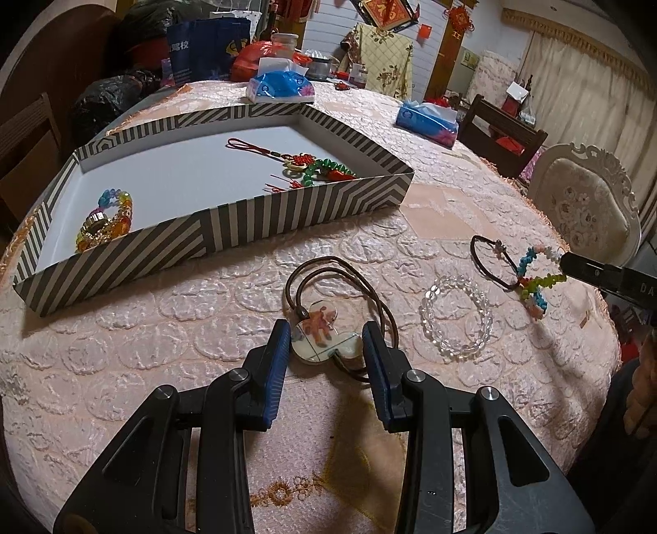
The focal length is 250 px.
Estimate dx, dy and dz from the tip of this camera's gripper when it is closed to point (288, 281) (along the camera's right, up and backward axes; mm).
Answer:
(-22, 27, -21)

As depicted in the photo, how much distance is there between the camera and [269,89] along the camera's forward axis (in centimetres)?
41.4

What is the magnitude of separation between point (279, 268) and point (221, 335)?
0.184 ft

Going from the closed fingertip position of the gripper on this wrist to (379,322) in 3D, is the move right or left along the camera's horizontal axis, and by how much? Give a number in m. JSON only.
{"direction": "right", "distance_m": 0.032}

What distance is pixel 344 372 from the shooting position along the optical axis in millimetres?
121

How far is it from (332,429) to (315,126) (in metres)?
0.334

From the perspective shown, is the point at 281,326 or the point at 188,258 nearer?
the point at 281,326

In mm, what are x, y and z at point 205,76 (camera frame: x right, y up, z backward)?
(-398, 644, -592)

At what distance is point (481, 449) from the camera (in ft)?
0.162

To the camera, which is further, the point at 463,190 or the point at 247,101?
the point at 247,101

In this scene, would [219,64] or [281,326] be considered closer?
[281,326]

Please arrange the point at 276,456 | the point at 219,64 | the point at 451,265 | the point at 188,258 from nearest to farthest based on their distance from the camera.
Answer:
1. the point at 276,456
2. the point at 188,258
3. the point at 451,265
4. the point at 219,64

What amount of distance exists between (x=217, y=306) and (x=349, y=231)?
0.112 m

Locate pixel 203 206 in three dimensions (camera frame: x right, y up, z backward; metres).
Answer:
(-0.098, 0.050, -0.182)

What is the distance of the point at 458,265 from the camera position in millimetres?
191

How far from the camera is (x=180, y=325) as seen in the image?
0.390ft

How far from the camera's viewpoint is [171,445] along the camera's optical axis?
0.169 ft

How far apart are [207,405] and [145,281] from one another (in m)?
0.108

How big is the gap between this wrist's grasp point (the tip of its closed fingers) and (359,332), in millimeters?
20

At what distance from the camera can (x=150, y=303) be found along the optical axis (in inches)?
4.80

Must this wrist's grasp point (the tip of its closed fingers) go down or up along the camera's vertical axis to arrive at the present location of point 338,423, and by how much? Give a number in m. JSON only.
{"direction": "down", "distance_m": 0.038}

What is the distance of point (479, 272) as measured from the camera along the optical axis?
0.192m

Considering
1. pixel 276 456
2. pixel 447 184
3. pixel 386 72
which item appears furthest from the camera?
pixel 386 72

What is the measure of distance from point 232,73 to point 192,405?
0.908m

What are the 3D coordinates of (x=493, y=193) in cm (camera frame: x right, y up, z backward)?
(27.5, 12.3, -33.3)

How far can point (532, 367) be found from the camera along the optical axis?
0.134 metres
